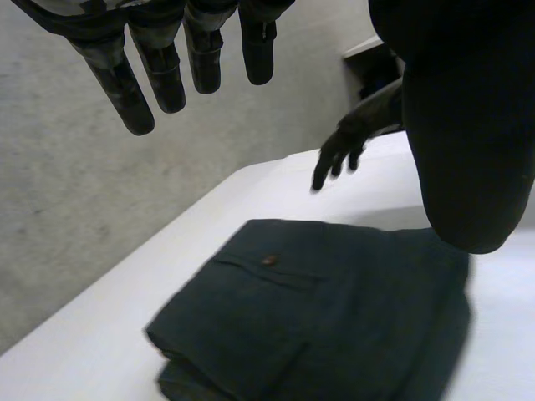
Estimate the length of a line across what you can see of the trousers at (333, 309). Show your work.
Physical size ≈ 33.1 cm
Endpoints: (161, 309), (471, 309)
Size in pixels = 471 - 161 = 310 px
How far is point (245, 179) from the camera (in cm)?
84.6
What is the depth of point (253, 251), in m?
0.460
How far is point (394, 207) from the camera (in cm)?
43.7
